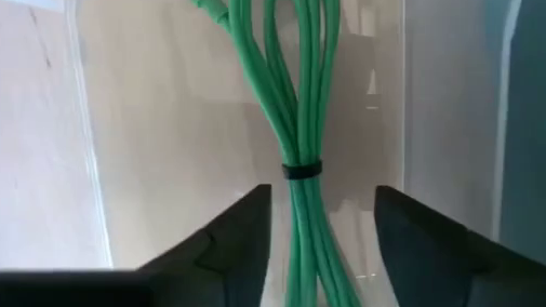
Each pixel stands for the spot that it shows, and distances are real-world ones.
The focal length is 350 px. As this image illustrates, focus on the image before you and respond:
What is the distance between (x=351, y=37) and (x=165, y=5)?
0.066 metres

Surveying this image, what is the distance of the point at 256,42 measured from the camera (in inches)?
4.79

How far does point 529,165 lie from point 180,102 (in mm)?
127

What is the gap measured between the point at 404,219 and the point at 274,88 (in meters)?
0.057

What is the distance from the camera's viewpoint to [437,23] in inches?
4.38

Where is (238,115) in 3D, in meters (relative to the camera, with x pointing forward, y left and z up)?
(0.130, 0.012, 0.014)

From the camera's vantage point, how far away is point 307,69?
10.9 centimetres

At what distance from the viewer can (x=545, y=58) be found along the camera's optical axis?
10.9 cm

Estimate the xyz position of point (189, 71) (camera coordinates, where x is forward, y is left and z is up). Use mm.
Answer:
(129, 30, 30)

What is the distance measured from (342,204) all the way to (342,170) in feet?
0.044

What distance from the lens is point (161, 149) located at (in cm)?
13.7

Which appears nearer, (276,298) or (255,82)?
(255,82)

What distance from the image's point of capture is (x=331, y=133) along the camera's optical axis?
0.410ft

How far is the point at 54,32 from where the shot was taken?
132 millimetres

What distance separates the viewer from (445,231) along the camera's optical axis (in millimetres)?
74

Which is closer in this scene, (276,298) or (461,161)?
(461,161)
